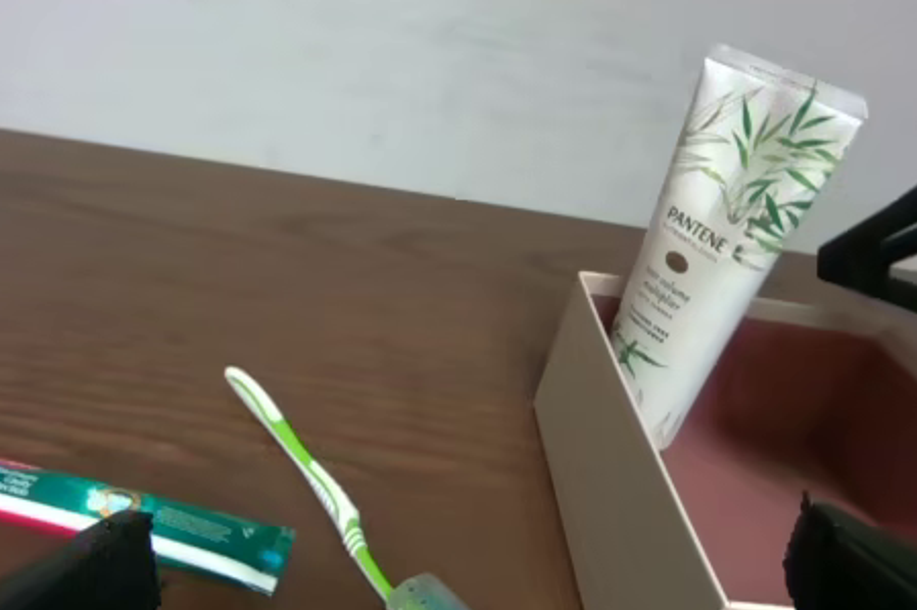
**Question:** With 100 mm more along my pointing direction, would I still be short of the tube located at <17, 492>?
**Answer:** yes

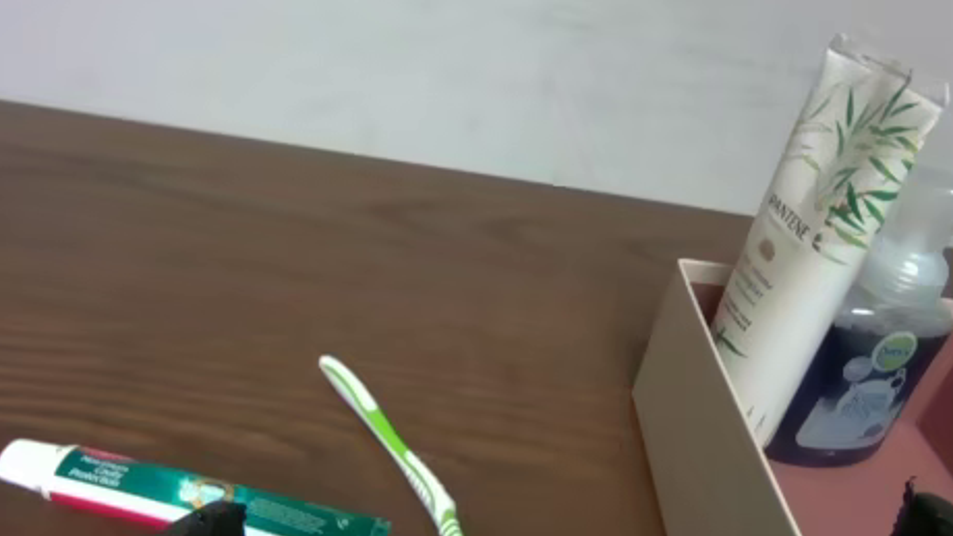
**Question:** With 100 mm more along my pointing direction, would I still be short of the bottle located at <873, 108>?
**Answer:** yes

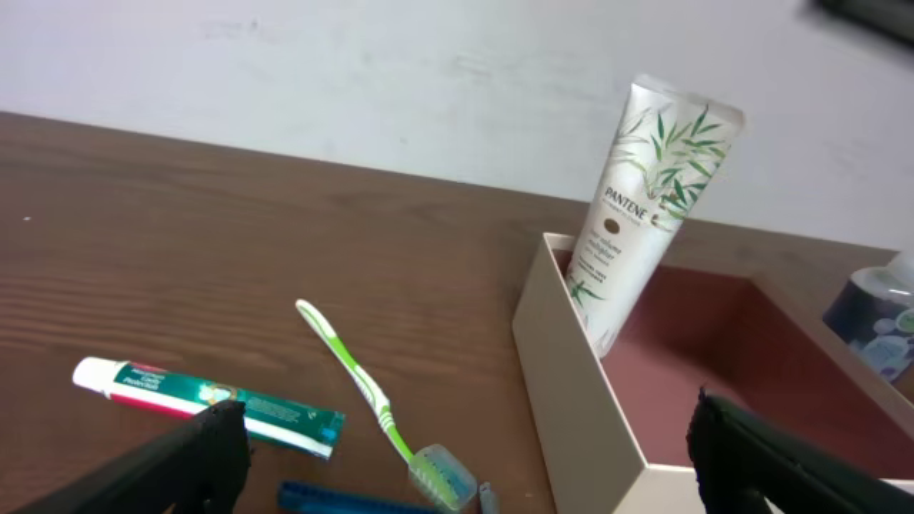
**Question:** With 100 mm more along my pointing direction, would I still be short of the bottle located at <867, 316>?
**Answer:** yes

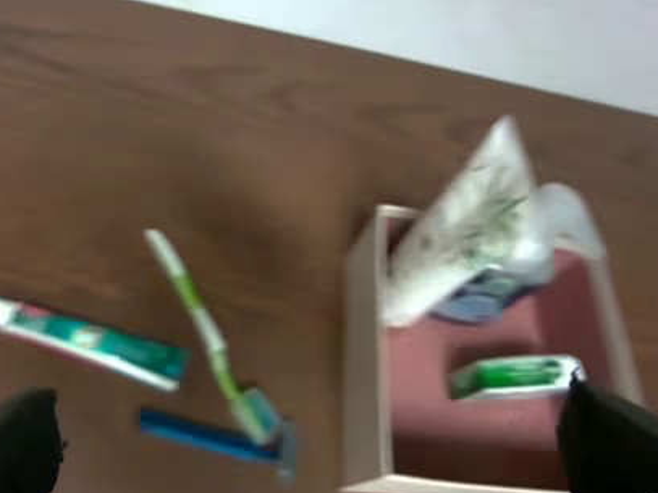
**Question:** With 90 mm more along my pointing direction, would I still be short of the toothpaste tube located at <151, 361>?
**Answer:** yes

